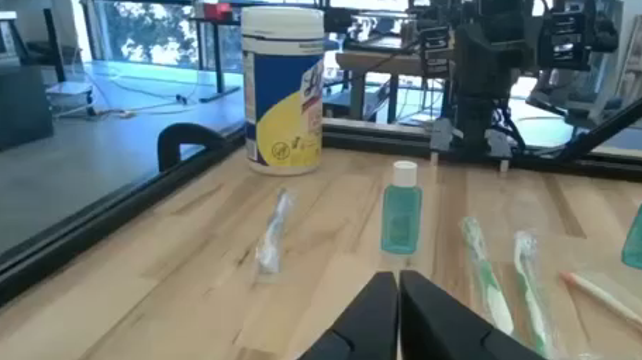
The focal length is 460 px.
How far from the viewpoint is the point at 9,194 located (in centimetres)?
263.9

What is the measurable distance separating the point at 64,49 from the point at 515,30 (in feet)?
16.729

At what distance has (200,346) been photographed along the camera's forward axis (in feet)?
1.061

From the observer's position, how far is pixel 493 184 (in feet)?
2.038

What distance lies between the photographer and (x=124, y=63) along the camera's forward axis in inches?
206.03

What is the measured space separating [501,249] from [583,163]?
11.98 inches

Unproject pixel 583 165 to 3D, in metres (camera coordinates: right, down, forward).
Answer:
(0.396, -0.023, 0.656)

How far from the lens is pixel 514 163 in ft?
2.257

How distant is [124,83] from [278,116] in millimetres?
4897

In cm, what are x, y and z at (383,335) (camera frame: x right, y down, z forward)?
(1.0, 2.4, 7.0)

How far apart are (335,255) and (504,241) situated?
186 millimetres

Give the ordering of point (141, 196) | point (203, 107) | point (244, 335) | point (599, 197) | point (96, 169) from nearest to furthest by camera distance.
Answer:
point (244, 335), point (141, 196), point (599, 197), point (96, 169), point (203, 107)

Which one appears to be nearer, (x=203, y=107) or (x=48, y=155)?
(x=48, y=155)

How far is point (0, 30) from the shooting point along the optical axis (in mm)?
3500

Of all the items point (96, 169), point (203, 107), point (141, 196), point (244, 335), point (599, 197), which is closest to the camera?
point (244, 335)

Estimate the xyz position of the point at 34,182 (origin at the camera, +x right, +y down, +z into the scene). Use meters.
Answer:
(-1.677, 0.018, 2.814)

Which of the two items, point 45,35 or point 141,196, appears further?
point 45,35

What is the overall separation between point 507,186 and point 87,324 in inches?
20.46

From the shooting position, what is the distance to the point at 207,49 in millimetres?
4966

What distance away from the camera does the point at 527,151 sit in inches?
27.43

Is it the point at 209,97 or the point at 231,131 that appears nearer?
the point at 231,131

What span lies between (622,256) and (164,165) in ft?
2.004

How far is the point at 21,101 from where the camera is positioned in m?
3.380
